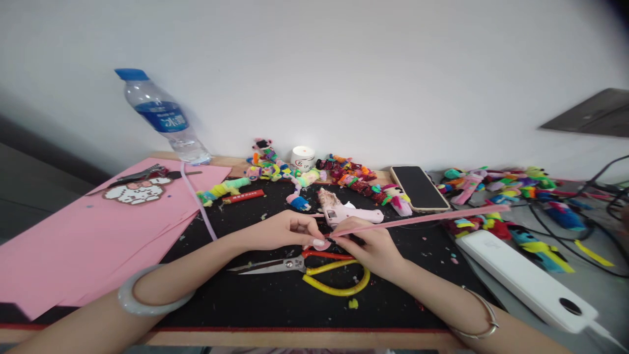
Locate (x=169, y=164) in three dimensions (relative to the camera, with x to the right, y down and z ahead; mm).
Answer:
(-338, -41, 361)

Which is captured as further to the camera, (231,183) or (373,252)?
(231,183)

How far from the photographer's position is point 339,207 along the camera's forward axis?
0.971ft

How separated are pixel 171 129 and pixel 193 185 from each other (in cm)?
14.7

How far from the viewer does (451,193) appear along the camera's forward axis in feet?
1.276

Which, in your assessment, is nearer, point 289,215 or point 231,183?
point 289,215

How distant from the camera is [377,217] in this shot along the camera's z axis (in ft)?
0.962

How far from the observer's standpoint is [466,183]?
35.4 cm

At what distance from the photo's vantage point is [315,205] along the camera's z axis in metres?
0.324

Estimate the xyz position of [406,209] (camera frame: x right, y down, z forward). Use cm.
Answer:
(18.8, 8.7, 31.5)

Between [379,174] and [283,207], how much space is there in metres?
0.287

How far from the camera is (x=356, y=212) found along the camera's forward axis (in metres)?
0.295

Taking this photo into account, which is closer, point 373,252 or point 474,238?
point 373,252

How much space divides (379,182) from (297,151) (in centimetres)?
24.2

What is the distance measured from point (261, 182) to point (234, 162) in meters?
0.118

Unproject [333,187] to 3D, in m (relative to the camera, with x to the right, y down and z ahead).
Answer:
(0.046, 0.031, 0.370)

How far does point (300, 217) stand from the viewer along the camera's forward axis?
233 millimetres

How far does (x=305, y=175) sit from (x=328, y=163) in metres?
0.063

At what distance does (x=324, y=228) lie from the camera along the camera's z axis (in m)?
0.292

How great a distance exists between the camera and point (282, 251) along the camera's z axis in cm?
25.2

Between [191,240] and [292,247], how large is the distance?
16.3 centimetres
